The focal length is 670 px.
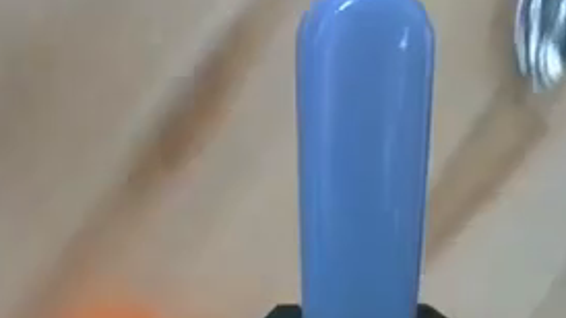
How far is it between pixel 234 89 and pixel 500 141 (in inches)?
4.25

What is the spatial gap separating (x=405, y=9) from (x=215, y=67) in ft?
0.46

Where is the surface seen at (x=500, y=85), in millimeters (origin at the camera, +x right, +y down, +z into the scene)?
(81, -27, 251)

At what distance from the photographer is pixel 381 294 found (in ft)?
0.26

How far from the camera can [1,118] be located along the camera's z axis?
18.8 cm

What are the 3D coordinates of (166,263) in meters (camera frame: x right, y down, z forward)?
(-0.037, 0.033, 0.211)

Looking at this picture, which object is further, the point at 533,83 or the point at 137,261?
the point at 533,83

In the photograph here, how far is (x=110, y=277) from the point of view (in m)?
0.20

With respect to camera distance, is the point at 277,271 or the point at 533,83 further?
the point at 533,83

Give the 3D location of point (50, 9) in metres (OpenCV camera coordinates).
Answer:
(-0.064, -0.041, 0.190)

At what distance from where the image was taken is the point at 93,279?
0.666 ft

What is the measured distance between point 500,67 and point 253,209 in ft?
0.35

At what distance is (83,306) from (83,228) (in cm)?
2.5

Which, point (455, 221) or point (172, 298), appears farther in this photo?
point (455, 221)

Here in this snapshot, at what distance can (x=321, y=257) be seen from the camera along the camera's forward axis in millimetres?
80

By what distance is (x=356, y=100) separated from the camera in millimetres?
75

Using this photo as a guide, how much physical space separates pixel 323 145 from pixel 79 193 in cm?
13.8

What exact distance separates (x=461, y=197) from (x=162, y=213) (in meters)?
0.11

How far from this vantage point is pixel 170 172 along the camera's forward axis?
208 mm

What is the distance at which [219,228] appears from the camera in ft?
0.71

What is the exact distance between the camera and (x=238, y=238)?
219 mm
